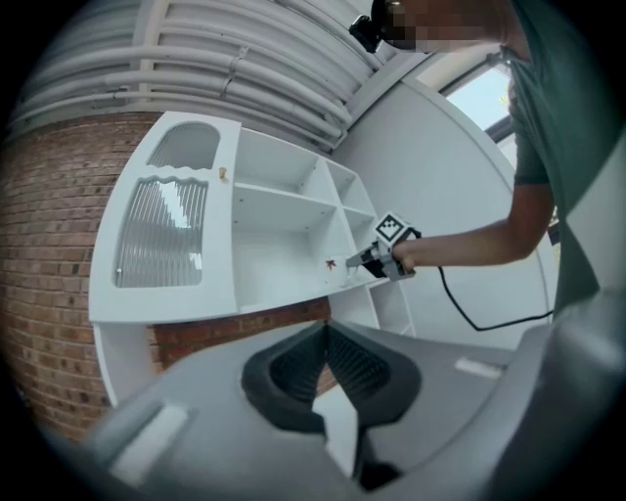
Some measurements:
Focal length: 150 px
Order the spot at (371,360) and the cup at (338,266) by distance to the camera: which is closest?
The spot at (371,360).

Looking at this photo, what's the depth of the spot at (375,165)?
114.7 cm.

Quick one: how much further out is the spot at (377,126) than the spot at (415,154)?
22.8 cm.

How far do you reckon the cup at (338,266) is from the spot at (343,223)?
22.4 cm.

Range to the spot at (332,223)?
62.6 cm.

